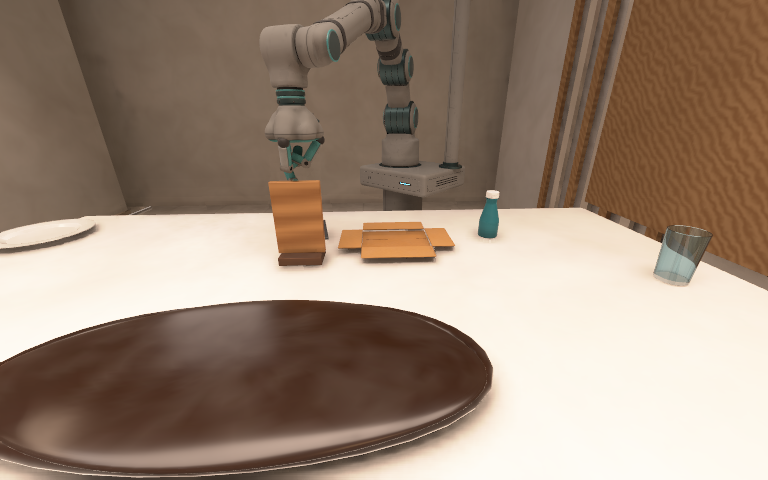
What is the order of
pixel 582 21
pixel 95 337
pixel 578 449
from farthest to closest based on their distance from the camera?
pixel 582 21, pixel 95 337, pixel 578 449

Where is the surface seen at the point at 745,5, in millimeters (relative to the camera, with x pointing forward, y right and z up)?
(1156, 1354, 878)

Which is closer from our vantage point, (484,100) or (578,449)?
(578,449)

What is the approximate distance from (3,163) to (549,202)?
435.6cm

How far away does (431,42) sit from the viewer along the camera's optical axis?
3438 mm

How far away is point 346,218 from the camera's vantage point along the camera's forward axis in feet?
3.450

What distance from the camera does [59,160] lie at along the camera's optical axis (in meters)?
2.846

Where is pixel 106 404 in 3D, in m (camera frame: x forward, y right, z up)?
(0.329, -0.296, -0.175)

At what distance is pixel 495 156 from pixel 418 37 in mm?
1655

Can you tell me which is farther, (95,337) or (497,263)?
(497,263)

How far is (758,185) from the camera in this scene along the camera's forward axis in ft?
3.700

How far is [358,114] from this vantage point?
369.0 centimetres

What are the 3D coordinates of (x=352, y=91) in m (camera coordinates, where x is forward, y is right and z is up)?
(3.594, -0.367, 1.729)

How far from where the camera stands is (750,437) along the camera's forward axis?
0.338m

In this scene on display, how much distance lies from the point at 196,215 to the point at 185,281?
20.64 inches

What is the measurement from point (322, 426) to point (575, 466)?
0.845 feet

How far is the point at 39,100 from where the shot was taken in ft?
8.807

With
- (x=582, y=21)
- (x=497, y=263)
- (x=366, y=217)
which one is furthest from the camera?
(x=582, y=21)

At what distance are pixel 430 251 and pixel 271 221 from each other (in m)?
0.567

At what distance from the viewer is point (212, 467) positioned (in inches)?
10.98

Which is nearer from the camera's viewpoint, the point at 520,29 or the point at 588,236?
the point at 588,236

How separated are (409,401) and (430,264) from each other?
1.386 ft

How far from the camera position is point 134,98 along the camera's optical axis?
3537 millimetres
